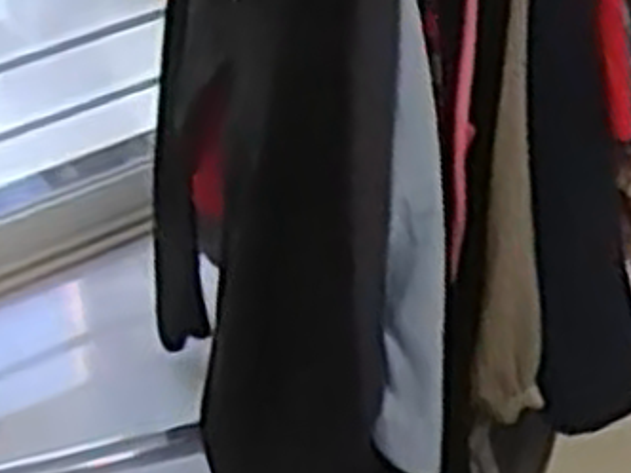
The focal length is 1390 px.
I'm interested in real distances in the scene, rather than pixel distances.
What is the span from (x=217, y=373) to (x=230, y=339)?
4.7 cm

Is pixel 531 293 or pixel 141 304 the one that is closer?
pixel 531 293

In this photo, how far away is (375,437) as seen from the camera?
141.2 cm

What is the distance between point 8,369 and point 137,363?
21.9 centimetres

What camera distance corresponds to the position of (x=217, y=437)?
1528mm

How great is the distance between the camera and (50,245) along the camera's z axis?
2124 mm

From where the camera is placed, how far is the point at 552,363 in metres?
1.400

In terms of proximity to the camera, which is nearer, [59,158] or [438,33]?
[438,33]

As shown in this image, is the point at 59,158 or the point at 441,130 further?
the point at 59,158

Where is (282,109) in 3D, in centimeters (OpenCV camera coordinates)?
(-3.1, -11.9, 129.8)

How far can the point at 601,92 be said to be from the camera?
128.1 cm

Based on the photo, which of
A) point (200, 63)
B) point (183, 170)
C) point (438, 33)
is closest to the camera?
point (438, 33)

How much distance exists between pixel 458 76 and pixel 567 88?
0.117 metres

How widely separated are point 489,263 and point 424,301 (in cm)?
7.9

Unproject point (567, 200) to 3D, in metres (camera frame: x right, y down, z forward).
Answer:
(0.237, -0.035, 1.337)

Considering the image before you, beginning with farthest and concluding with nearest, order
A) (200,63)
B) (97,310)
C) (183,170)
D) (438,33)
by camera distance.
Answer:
1. (97,310)
2. (183,170)
3. (200,63)
4. (438,33)

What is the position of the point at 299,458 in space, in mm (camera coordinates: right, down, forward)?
(-18, 234, 1481)

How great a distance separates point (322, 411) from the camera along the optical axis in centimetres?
144.9

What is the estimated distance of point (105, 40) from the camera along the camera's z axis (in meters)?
1.998

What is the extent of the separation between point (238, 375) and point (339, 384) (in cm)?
12.2

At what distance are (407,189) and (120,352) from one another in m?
1.097

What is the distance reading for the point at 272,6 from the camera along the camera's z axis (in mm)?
1252

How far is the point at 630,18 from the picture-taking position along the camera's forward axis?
122.2 cm
